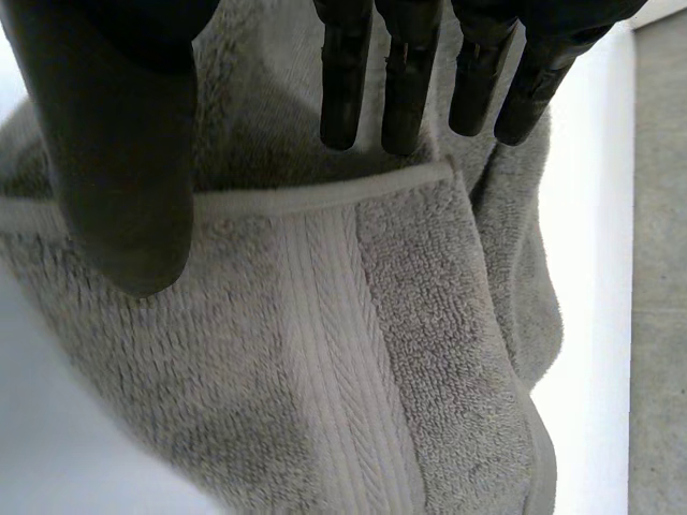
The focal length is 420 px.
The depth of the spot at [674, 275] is 590 millimetres.
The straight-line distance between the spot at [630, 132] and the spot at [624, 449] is 503 millimetres.
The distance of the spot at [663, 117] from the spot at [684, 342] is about 392 millimetres.
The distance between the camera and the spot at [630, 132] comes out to 706 millimetres.
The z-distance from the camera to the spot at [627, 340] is 579 millimetres.
